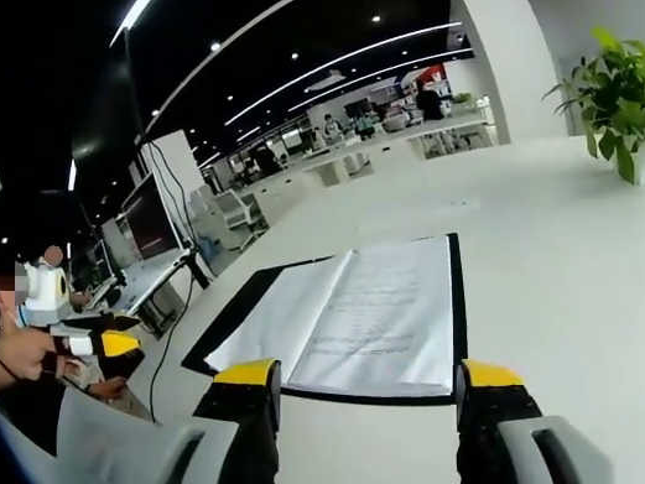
Q1. Which is farther out, pixel (545, 156) or pixel (381, 141)? Answer in a sentence.
A1. Pixel (381, 141) is deeper.

Q2. Which has the larger distance to the camera, pixel (204, 201) or pixel (426, 164)? Tell me briefly.
A2. Probably pixel (204, 201).

Q3. Of the two, pixel (398, 468) and pixel (394, 375), which is closest to the camera? Answer in a sentence.
A3. It's pixel (398, 468).

Q4. Give the depth of pixel (339, 332) relative to the camera. (Unit: inches) Answer in a sentence.
A4. It's about 12.6 inches away.

Q5. how far away is pixel (394, 375) from pixel (545, 156)
(Unit: inches) Tell me briefly.
A5. Approximately 32.6 inches.

